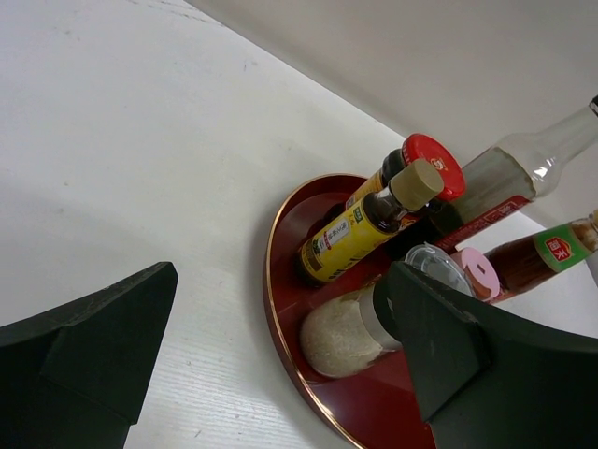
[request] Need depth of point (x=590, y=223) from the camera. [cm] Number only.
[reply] 31.5
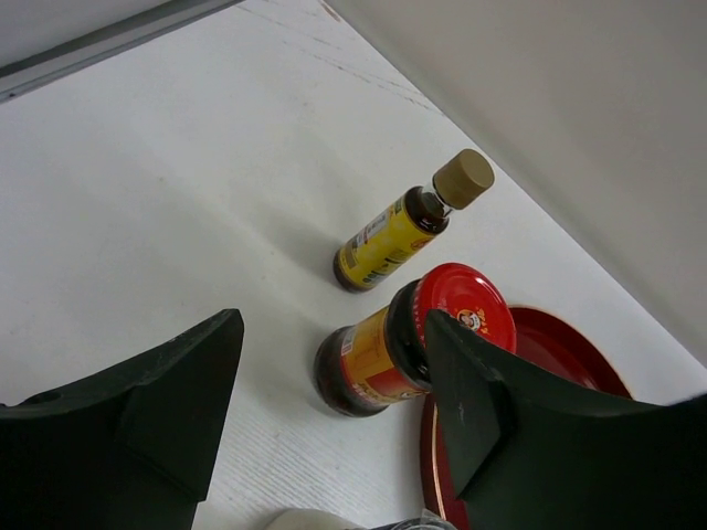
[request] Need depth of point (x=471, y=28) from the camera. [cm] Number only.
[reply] 51.3
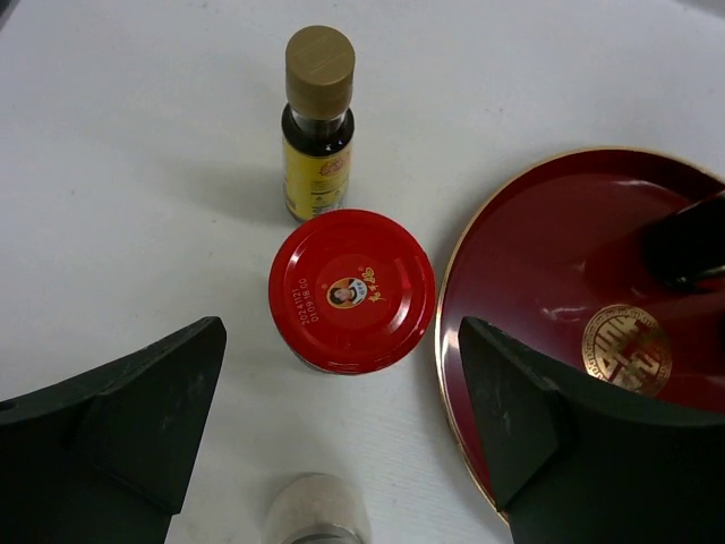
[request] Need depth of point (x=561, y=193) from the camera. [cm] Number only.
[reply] 34.0
